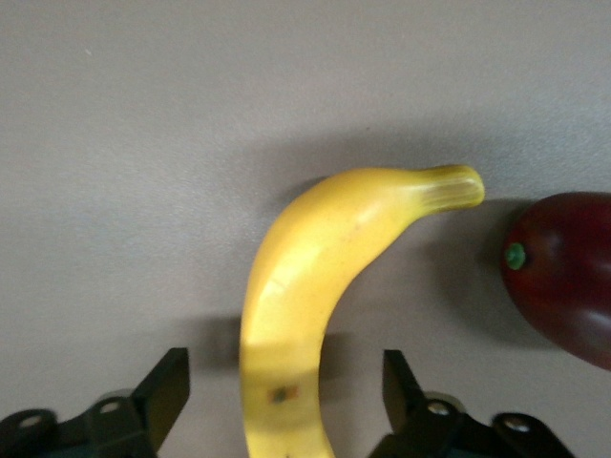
What left-right and up-down translation of the end effector aligns it with the banana seen at column 315, row 248, leaving depth alone, in centimeters? Answer: 1.3 cm to the right / 5.9 cm up
